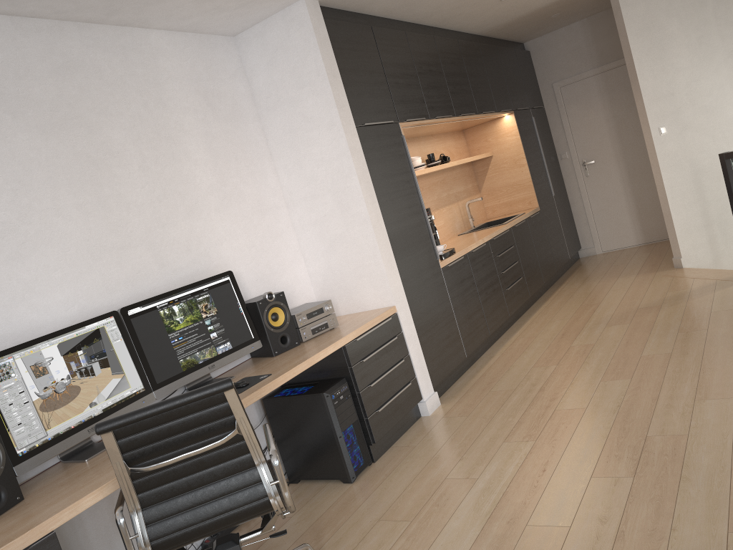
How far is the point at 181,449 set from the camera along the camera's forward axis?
7.24ft

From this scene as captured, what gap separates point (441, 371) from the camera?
4354mm

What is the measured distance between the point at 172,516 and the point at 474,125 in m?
5.52

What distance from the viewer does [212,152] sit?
3.78 meters

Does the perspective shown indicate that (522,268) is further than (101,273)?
Yes

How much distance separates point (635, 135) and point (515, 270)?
2.70m

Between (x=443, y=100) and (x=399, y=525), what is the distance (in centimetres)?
353

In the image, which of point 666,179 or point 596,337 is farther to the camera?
point 666,179

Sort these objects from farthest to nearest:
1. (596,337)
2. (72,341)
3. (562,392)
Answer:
(596,337) > (562,392) > (72,341)

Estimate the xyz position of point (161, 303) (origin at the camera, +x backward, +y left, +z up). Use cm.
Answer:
(-314, 101, -14)

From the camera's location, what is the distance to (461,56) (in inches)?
226

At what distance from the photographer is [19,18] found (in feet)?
9.60

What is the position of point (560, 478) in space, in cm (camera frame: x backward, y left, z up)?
(-284, -87, -91)

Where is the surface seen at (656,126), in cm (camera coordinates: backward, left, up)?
(-574, -262, 134)

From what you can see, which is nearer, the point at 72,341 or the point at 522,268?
the point at 72,341

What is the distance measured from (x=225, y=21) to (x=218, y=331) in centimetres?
188

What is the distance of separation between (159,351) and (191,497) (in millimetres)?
983

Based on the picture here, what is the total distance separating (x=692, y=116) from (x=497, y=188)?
1.99 metres

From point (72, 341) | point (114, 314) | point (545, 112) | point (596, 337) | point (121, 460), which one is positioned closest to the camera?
point (121, 460)

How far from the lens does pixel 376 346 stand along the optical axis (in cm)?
376

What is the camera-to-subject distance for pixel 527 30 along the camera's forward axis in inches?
272

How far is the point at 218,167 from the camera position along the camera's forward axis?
150 inches

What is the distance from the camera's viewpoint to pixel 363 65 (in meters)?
4.26
